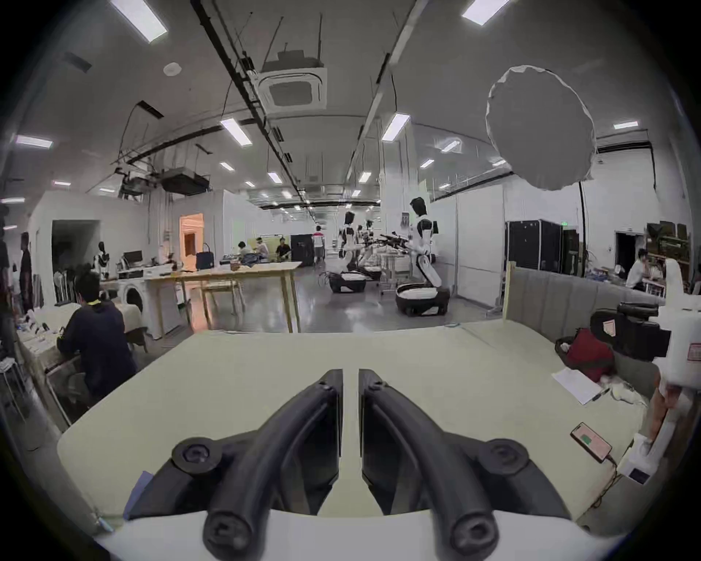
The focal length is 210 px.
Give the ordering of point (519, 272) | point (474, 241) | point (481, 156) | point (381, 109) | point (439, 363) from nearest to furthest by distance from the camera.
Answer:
point (439, 363) < point (519, 272) < point (474, 241) < point (381, 109) < point (481, 156)

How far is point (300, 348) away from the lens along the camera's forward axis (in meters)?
0.929

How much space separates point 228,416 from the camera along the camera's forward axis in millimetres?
458

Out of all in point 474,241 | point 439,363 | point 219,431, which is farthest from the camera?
point 474,241

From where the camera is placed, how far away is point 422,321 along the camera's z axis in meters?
2.428

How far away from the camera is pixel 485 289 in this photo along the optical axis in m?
2.657

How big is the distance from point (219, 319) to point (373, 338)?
2.572 meters

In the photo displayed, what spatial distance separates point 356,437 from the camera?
16.97 inches

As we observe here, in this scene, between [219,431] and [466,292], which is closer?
[219,431]

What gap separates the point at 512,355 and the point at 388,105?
6414 millimetres

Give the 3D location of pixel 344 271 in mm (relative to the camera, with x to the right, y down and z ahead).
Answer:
(-133, -201, 4055)

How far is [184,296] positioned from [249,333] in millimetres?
2026

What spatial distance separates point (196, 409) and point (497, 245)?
10.702ft

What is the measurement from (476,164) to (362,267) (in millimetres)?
7220

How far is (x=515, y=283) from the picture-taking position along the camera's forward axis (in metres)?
1.034

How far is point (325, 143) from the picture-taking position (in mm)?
6586

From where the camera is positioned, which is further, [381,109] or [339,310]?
[381,109]

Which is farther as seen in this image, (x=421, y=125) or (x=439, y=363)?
(x=421, y=125)

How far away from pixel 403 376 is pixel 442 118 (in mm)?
7199

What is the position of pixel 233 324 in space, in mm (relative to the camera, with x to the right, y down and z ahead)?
(-1569, 571, 2457)

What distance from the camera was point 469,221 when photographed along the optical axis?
285.5cm

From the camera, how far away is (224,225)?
5.970m

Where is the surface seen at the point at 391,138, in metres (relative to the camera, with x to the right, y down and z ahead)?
(0.922, -3.241, 3.939)
